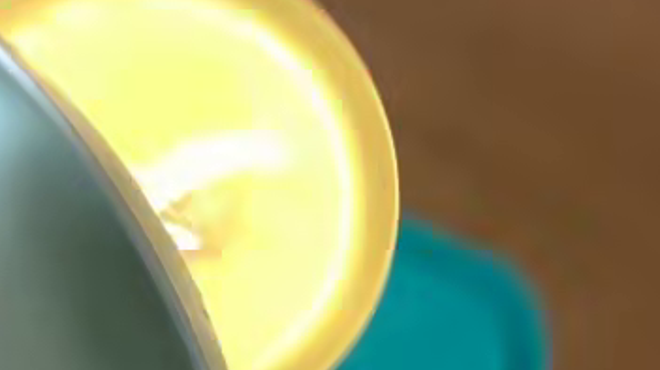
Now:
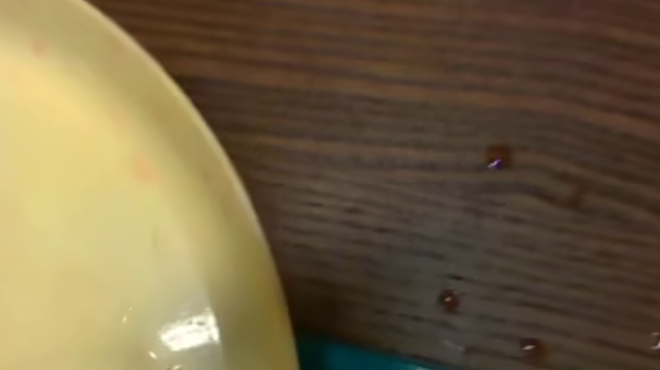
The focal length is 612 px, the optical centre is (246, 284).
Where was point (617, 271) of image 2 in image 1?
[494, 177]
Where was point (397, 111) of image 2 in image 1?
[413, 82]
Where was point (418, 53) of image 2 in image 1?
[425, 55]
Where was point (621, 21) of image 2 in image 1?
[511, 62]
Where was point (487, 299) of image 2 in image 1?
[441, 181]
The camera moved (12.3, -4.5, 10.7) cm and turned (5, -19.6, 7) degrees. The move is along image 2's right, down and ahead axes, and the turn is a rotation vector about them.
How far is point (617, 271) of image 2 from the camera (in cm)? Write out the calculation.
Match in image 1: (494, 177)
Lens distortion: small
With the camera's turn undone = (494, 177) rotated by (-5, 19.6, -7) degrees = (766, 163)
Parallax in x = 766 - 617 = 149 px
Pixels from centre = 766 - 246 = 520 px
Depth = (focal length · move right - pixels from centre · move ahead) / parallax = (612 · 12.3 - 520 · 10.7) / 149 = (7527.6 - 5564) / 149 = 1963.6 / 149 = 13.2 cm
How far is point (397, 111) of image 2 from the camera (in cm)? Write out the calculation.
Match in image 1: (413, 82)
Lens distortion: small
With the camera's turn undone = (413, 82) rotated by (-5, 19.6, -7) degrees = (634, 77)
Parallax in x = 634 - 397 = 237 px
Pixels from centre = 634 - 246 = 388 px
Depth = (focal length · move right - pixels from centre · move ahead) / parallax = (612 · 12.3 - 388 · 10.7) / 237 = (7527.6 - 4151.6) / 237 = 3376 / 237 = 14.2 cm
